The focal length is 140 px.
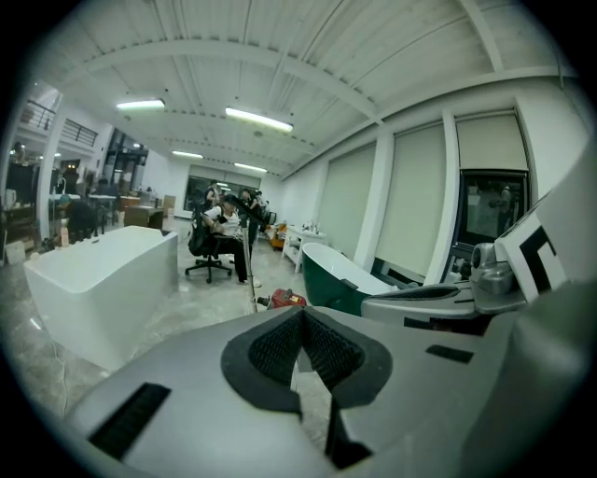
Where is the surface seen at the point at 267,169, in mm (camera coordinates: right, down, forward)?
(-1297, -2590, 5066)

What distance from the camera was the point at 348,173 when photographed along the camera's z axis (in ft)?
8.56

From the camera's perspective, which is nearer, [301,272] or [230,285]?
[230,285]

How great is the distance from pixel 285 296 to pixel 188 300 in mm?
1092

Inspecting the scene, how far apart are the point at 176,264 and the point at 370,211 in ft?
8.67

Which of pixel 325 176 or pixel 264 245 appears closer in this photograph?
pixel 325 176

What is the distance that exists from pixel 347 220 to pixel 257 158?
417.6cm

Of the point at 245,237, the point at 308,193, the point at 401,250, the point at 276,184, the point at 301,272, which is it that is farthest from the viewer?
the point at 276,184

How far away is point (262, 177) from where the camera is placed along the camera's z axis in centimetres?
533.6

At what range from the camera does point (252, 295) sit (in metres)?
0.95

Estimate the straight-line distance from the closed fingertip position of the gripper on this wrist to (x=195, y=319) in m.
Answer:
1.43

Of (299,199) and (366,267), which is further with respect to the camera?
(299,199)

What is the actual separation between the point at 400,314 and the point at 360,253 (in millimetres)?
1965

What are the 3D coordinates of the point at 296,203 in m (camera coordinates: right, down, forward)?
(-0.152, -1.080, 4.472)

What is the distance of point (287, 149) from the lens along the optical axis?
3.76 m

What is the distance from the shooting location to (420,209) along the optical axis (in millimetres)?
1336

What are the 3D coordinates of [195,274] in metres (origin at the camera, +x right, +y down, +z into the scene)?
(-1.464, 0.523, 1.659)

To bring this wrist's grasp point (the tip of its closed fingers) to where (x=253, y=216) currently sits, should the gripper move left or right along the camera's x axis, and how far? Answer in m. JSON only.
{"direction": "left", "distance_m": 0.300}

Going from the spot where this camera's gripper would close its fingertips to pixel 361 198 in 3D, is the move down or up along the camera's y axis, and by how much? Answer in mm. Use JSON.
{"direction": "up", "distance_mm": 699}

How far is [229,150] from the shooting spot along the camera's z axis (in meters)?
4.17

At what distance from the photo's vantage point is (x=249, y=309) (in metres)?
1.32

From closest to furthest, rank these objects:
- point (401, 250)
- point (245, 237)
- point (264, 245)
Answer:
point (245, 237)
point (401, 250)
point (264, 245)

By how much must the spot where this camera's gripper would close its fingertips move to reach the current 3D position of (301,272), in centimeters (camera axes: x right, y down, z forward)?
(1.0, 64.9, 260.7)

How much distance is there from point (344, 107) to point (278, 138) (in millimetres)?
1715

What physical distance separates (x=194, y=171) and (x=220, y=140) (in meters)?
2.05

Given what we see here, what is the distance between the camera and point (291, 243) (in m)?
2.57

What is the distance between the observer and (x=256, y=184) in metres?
5.34
